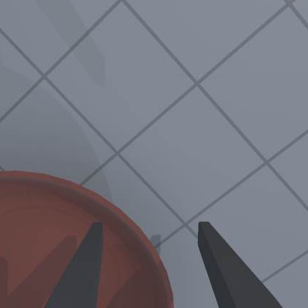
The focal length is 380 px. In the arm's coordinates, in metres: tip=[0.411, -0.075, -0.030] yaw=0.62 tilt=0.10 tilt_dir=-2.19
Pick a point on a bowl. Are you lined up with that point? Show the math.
Bowl: at (19, 246)
Where the gripper would land: (153, 193)
Offset right in the picture ≈ -0.079 m
Offset up in the picture ≈ -0.035 m
Picture right, in the arm's axes = (cos(yaw), sin(yaw)) = (cos(0.62), sin(0.62)) = (0.814, 0.581)
Picture up, in the arm's axes = (-sin(yaw), cos(yaw)) = (-0.581, 0.814)
Move = offset right * picture right + offset up * picture up = -0.079 * (0.814, 0.581) + (-0.035) * (-0.581, 0.814) = (-0.044, -0.074) m
New position = tip + move = (0.411, -0.075) + (-0.044, -0.074) = (0.367, -0.149) m
Distance to move = sqrt((-0.044)^2 + (-0.074)^2) = 0.086 m
Lined up (within 0.02 m)? 0.086 >= 0.02, so no
